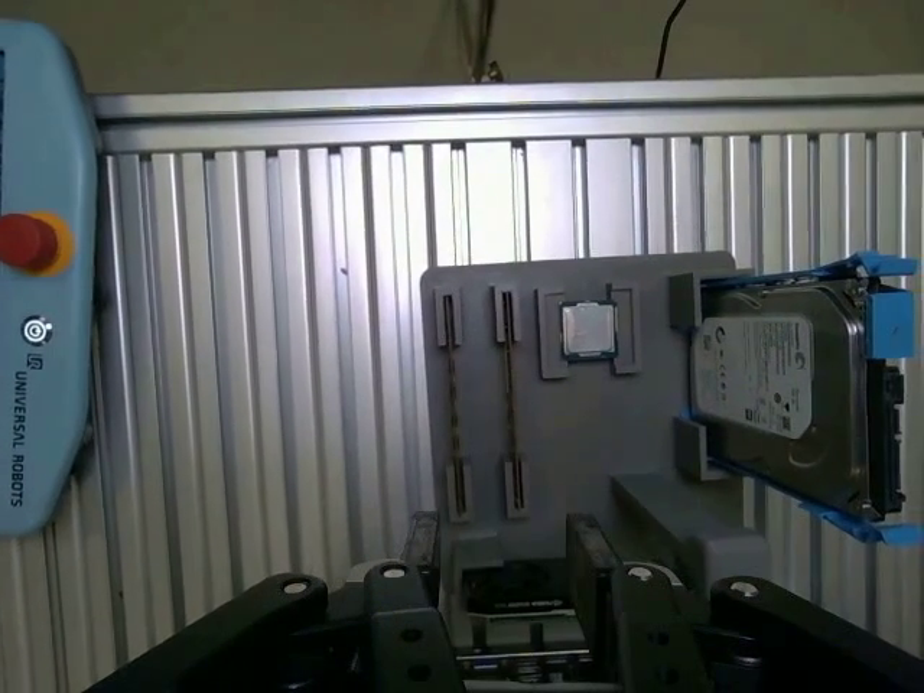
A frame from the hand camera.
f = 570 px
<question>Horizontally speaking, is the hard drive between the square silver processor chip at (x=588, y=321) and the right edge of the image?</question>
<answer>Yes</answer>
<question>With pixel x growing to the right, is the x of the square silver processor chip at (x=588, y=321) minus the x of the hard drive positive or negative?</question>
<answer>Negative</answer>
